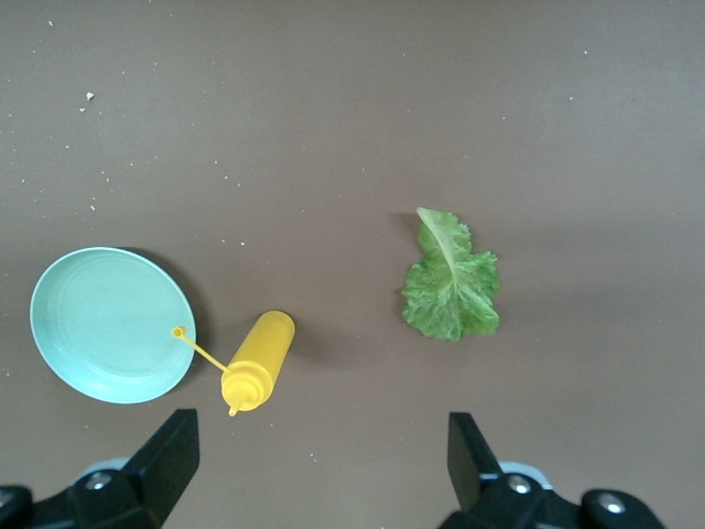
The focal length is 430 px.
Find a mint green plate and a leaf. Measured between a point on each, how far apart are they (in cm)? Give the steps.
Mint green plate: at (106, 309), depth: about 51.9 cm
Leaf: at (452, 287), depth: about 48.5 cm
Offset across the image: about 41.7 cm
Depth offset = 51.9 - 48.5 = 3.4 cm
Total distance = sqrt(offset across the image^2 + depth offset^2) = sqrt(41.7^2 + 3.4^2) = 41.8 cm
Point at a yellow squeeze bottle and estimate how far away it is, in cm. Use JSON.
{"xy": [248, 380], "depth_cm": 37.4}
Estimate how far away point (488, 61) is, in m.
0.446
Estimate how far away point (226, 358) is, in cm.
53.7
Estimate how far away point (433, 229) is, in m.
0.453
